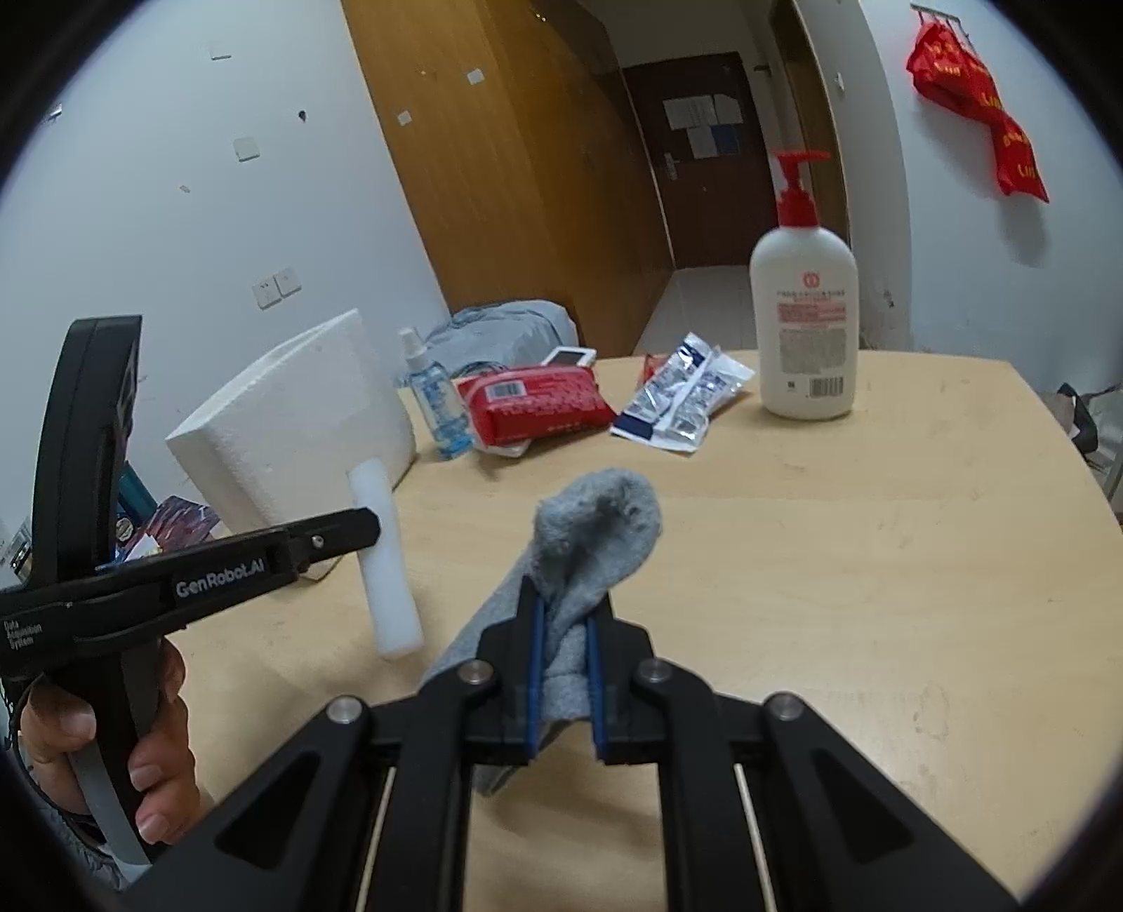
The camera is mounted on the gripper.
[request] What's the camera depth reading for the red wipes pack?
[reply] 33.4 cm
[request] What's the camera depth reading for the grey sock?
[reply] 10.7 cm
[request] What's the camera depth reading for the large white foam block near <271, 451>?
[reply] 26.3 cm
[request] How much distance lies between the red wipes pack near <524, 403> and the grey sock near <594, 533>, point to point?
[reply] 24.1 cm
